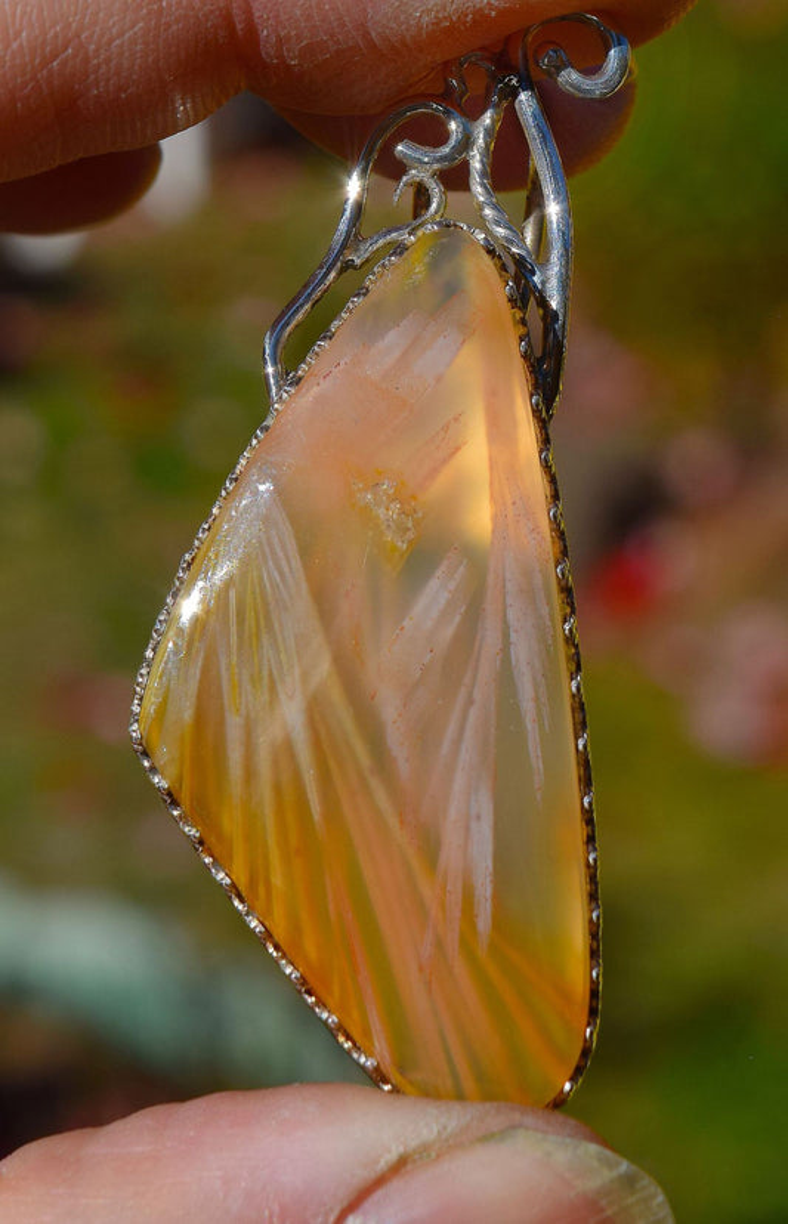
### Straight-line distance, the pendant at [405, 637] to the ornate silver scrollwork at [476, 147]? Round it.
0.03m.

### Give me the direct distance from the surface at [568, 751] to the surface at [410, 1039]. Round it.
0.02m.

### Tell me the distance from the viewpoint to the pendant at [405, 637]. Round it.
0.11m.

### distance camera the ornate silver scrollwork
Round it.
0.12m.

